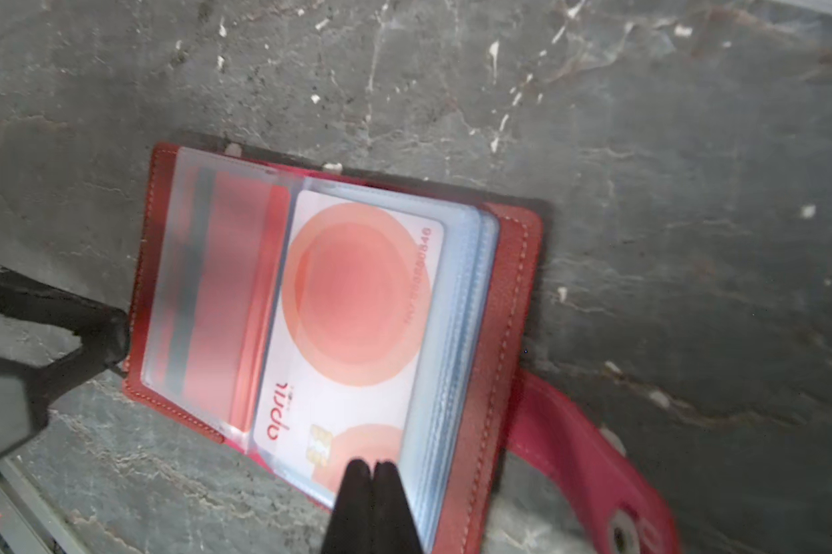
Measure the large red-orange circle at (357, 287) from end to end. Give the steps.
True size ≈ 5.3 cm
Opposite edges: (342, 383), (370, 206)
Size in pixels = √((370 - 342)² + (383 - 206)²) = 179 px
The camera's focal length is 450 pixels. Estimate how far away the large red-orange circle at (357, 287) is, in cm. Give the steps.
Distance = focal length × true size / size in pixels = 450 × 5.3 / 179 = 13.3 cm
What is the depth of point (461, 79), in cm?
13.9
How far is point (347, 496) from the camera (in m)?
0.08
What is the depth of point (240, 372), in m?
0.17
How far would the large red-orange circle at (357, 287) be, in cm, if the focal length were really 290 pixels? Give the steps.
Distance = focal length × true size / size in pixels = 290 × 5.3 / 179 = 8.6 cm
